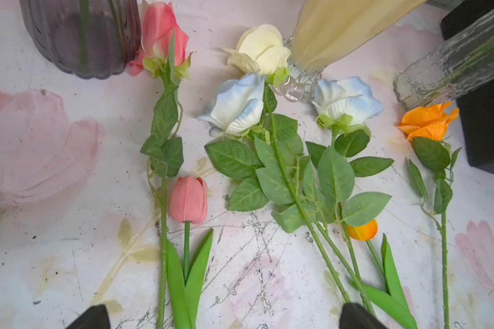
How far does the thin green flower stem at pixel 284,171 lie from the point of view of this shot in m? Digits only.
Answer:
0.280
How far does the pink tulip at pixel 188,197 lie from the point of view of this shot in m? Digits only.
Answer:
0.228
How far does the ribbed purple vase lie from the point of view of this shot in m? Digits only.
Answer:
0.187
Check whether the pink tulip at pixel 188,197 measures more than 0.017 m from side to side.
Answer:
yes
